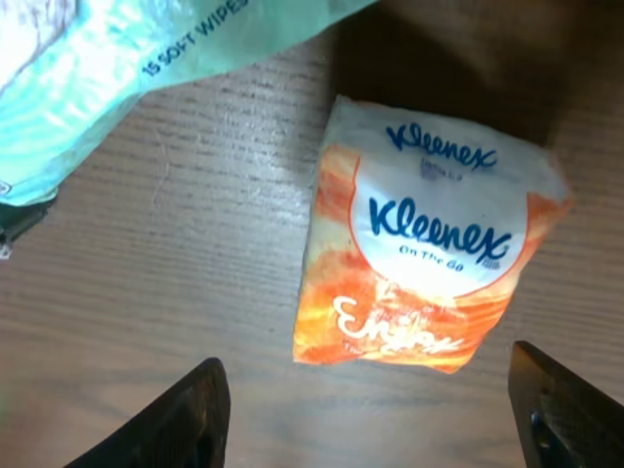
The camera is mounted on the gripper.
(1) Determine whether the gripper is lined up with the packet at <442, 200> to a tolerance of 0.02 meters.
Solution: No
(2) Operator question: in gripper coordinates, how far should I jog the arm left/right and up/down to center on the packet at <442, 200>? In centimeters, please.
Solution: Right 1.7 centimeters, up 4.2 centimeters
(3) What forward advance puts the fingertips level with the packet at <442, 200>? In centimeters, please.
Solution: 0.6 centimeters
